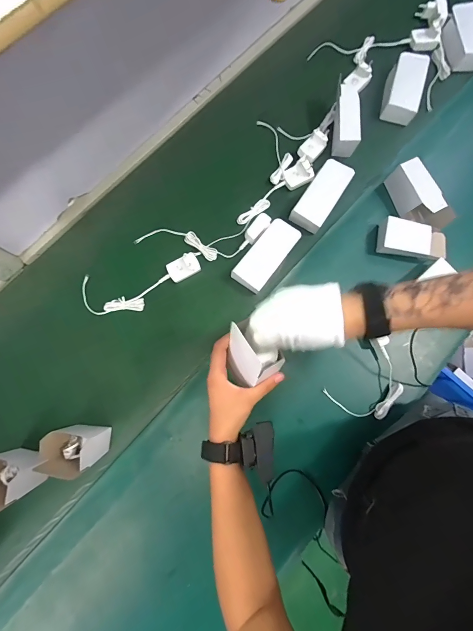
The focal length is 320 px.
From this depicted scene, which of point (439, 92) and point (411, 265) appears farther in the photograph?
point (439, 92)

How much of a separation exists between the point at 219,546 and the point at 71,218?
647 millimetres

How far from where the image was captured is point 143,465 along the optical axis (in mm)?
615

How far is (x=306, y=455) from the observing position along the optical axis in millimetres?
589

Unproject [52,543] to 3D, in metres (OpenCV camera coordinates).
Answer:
(-0.324, 0.401, 0.585)

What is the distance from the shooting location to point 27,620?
56.1 centimetres

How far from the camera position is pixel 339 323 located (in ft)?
1.04

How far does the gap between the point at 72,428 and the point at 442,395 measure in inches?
41.42

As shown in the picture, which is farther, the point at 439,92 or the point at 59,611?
the point at 439,92

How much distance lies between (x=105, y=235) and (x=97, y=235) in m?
0.02

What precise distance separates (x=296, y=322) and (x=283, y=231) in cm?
34.0

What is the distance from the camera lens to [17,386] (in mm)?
935

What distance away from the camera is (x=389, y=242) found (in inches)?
24.24

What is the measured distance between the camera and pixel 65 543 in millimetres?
581

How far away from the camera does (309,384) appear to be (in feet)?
2.01

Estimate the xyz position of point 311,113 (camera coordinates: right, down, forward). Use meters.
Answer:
(0.170, -0.459, 0.711)

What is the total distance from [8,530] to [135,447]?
268 millimetres

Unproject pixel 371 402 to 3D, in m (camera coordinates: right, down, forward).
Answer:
(0.257, 0.164, 0.607)

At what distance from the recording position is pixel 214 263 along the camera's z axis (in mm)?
645

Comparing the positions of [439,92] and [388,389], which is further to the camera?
[439,92]

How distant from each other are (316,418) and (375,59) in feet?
2.64
